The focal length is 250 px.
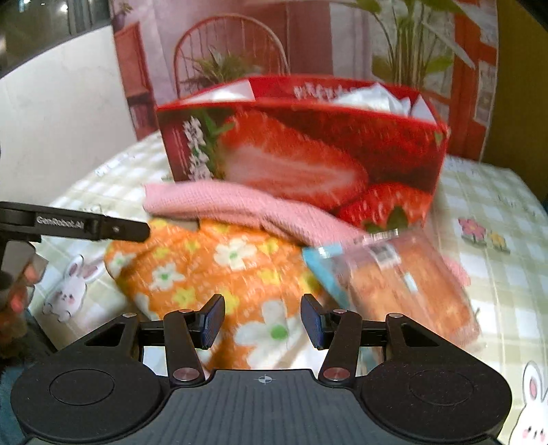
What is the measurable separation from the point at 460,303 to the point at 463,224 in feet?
0.586

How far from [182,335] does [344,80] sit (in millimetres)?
422

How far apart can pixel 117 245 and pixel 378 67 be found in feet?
2.013

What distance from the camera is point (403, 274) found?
151 mm

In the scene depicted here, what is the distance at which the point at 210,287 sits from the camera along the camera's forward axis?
0.669 feet

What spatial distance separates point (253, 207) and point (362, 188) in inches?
4.06

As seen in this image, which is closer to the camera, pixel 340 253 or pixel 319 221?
pixel 340 253

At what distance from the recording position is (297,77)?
37.4 centimetres

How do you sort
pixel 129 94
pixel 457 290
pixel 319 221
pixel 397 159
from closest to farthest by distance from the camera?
pixel 457 290
pixel 397 159
pixel 319 221
pixel 129 94

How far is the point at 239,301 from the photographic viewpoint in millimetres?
192

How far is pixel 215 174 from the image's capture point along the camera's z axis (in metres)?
0.290

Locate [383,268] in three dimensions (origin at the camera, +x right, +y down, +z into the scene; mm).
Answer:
(80, 20, 155)

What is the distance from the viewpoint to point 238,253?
230 mm

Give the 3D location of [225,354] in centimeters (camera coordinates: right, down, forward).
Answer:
(-2.6, 8.3, 16.8)

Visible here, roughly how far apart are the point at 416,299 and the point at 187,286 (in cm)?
17.4

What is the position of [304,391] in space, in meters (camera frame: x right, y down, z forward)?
(0.010, 0.035, 0.051)

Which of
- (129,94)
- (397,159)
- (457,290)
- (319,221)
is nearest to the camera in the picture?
(457,290)

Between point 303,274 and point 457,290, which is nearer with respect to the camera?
point 457,290

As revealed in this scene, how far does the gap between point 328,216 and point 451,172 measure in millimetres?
327

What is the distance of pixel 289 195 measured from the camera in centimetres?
25.9

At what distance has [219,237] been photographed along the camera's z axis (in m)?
0.246

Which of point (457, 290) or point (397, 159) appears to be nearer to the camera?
point (457, 290)

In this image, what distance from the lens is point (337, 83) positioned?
1.145 feet
